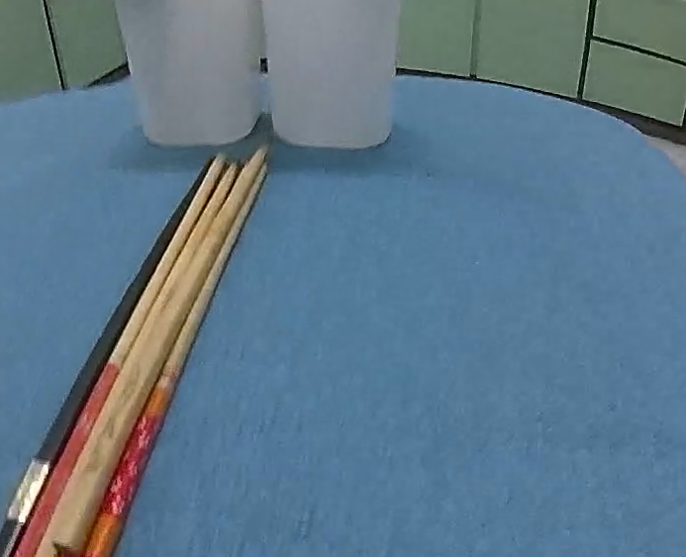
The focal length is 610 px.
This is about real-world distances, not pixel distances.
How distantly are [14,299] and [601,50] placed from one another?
197.3cm

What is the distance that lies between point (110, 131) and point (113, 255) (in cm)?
15.4

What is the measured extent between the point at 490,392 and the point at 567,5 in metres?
1.908

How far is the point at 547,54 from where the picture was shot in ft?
5.991

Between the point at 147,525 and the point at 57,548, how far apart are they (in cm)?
2.5

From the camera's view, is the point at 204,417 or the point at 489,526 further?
the point at 204,417

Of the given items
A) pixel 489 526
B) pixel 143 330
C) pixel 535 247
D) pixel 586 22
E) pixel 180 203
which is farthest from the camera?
pixel 586 22

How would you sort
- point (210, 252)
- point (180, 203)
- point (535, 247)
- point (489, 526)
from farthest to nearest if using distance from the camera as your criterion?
point (180, 203)
point (535, 247)
point (210, 252)
point (489, 526)

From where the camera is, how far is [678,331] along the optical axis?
0.215 metres

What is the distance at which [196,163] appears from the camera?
1.026ft

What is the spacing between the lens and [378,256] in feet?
0.791

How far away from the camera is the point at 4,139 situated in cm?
37.1

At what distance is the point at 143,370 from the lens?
0.177 meters

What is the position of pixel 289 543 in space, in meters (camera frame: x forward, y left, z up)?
(0.139, 0.012, -0.065)

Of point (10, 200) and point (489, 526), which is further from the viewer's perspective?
point (10, 200)

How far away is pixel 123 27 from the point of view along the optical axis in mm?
293

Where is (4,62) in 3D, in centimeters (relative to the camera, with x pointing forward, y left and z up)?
(152.3, 95.2, 69.6)

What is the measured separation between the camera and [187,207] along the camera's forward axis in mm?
270

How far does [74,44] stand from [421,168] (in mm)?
1966

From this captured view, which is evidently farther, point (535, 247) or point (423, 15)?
point (423, 15)

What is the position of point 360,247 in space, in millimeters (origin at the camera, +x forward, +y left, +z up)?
(247, -7, 13)

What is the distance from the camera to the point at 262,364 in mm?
190

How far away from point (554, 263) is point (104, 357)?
179 millimetres
